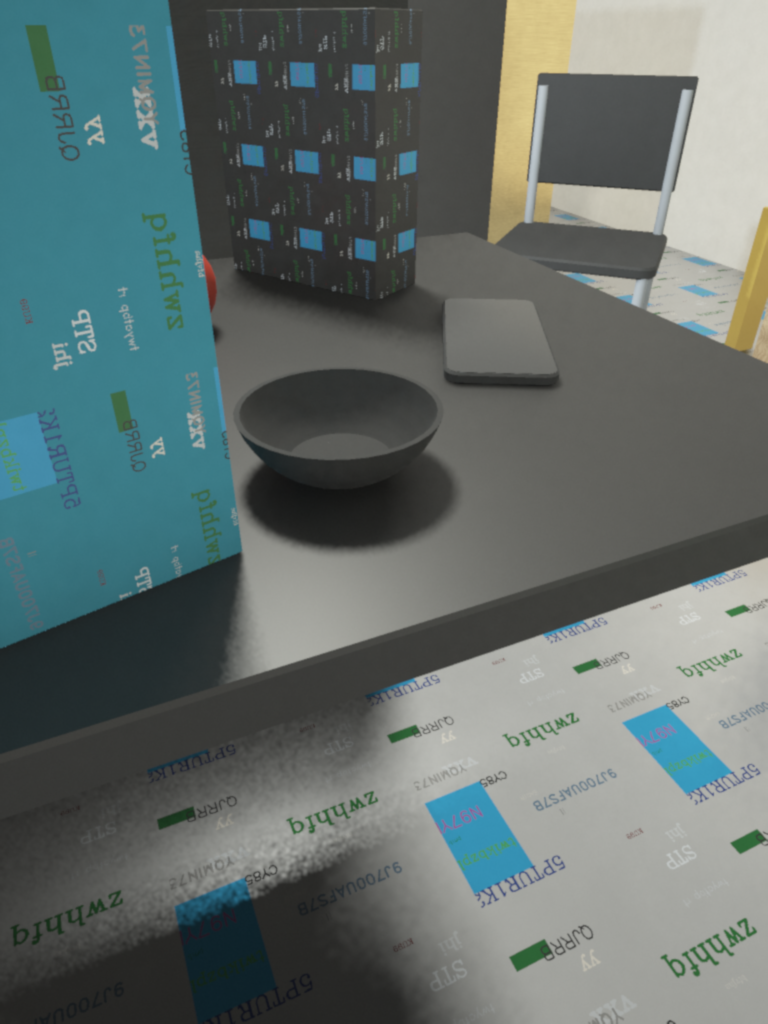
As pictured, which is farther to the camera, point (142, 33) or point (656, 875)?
point (656, 875)

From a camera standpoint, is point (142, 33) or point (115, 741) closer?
point (142, 33)

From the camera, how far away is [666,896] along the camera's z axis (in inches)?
37.00

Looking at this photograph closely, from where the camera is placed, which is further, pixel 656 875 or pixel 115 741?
pixel 656 875

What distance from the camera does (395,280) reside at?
62.1 centimetres

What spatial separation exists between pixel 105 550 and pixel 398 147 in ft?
1.435

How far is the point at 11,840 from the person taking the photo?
1001mm

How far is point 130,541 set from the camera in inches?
10.92

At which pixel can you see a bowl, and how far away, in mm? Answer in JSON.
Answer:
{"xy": [338, 424], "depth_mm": 401}

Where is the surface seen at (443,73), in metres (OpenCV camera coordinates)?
(0.187, -1.378, 2.234)

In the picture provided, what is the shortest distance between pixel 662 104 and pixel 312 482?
205.0cm

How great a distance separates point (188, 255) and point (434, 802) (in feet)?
3.193

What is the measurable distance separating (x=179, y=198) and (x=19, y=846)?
1051mm

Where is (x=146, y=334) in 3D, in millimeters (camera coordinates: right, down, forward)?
(-81, -61, 244)

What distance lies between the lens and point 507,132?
292.3cm

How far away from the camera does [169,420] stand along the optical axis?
26.4cm

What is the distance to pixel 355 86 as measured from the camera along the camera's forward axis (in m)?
0.528

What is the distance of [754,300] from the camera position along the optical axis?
2435 millimetres
